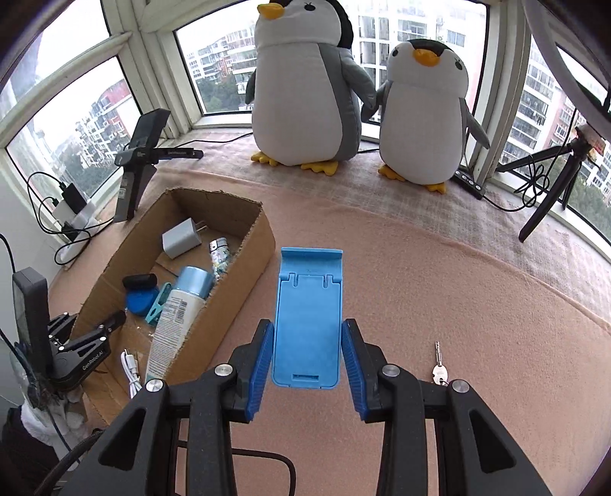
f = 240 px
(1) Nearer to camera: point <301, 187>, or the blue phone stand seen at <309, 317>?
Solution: the blue phone stand seen at <309, 317>
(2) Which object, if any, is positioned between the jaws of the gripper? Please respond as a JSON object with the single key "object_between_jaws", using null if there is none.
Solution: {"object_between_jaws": "blue phone stand"}
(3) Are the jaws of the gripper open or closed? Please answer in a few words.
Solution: The jaws are open.
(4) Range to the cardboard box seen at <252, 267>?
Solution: 22.2 cm
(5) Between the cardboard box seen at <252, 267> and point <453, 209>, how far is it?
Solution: 27.4 cm
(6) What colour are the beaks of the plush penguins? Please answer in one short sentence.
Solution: The beaks of the plush penguins are orange.
